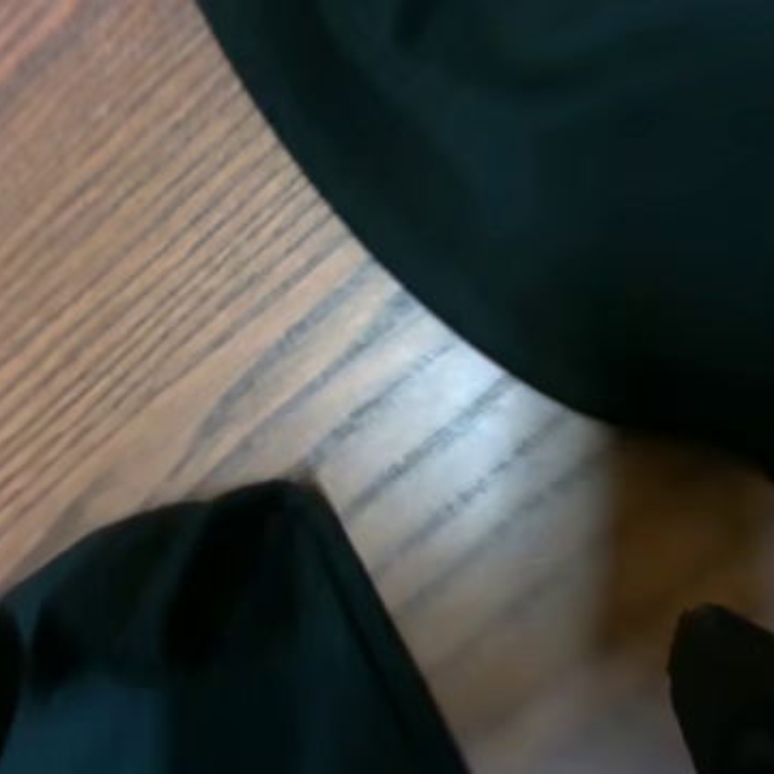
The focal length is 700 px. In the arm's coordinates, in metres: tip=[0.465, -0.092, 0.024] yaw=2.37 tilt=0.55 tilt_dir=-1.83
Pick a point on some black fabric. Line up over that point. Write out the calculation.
Black fabric: at (697, 194)
Where the gripper would land: (395, 586)
Gap right in the image ≈ 0.049 m
Gap up in the image ≈ 0.063 m
Image right, in the arm's axes = (cos(yaw), sin(yaw)) = (cos(2.37), sin(2.37)) = (-0.717, 0.697)
Image up, in the arm's axes = (-sin(yaw), cos(yaw)) = (-0.697, -0.717)
Move = gap right × image right + gap up × image up = 0.049 × (-0.717, 0.697) + 0.063 × (-0.697, -0.717) = (-0.079, -0.011) m
Target = tip + move = (0.465, -0.092) + (-0.079, -0.011) = (0.386, -0.103) m
Distance to move = √((-0.079)² + (-0.011)²) = 0.080 m
Lined up to begin with (within 0.02 m)? 0.080 ≥ 0.02, so no
